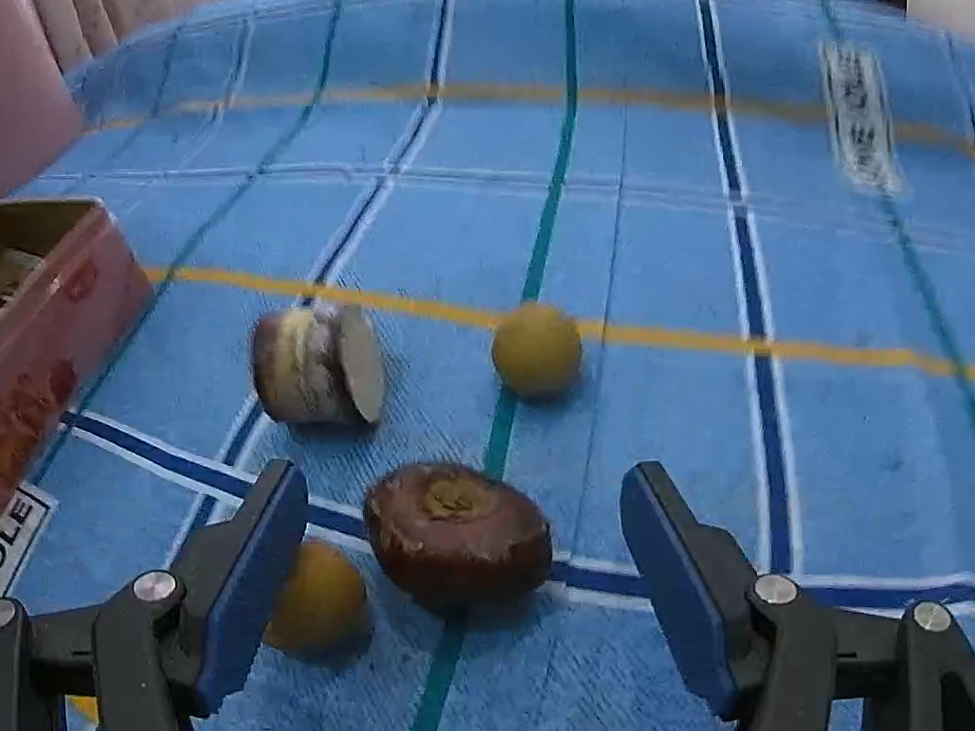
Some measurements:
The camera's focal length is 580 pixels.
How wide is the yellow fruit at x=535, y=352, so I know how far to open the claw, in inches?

Around 1.0 inches.

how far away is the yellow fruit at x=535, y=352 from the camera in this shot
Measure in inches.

Around 6.1 inches.

